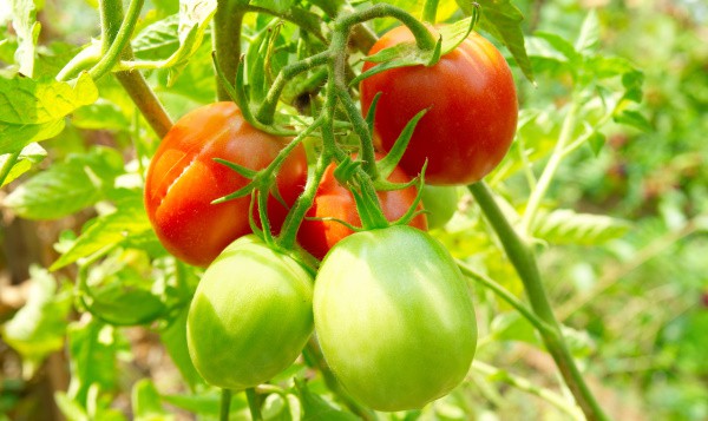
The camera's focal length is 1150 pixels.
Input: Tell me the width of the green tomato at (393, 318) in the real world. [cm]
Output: 6.1
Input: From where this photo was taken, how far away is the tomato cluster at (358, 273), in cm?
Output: 38.0
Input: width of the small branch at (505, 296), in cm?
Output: 0.4
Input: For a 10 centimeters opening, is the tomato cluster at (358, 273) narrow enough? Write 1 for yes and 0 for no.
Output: 0
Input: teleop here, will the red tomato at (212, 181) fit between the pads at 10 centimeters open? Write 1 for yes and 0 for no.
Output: 1
